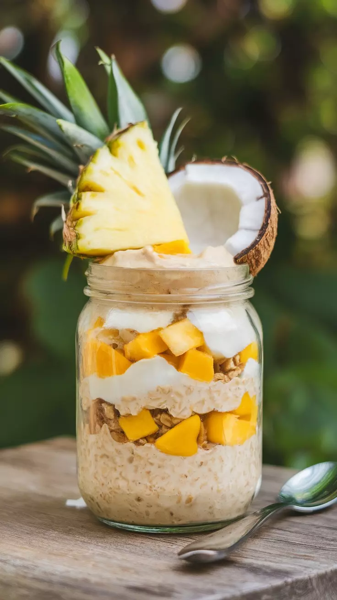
Input: How far does the surface at x=217, y=453 sit from the glass jar located at x=169, y=398 in metres?
Output: 0.039
Input: How far is the mango chunk located at x=227, y=428 located from the pineapple chunk located at x=122, y=198 in metres?
Output: 0.120
Input: Roughly how far is the surface at x=234, y=444 from the half coconut located at x=227, y=209 in the actual scene in metres?
Output: 0.124
Input: dist the surface at x=124, y=309 to the surface at x=128, y=452 in metres?
Output: 0.067
Input: What distance separates the half coconut from the camera in metres?
Output: 0.540
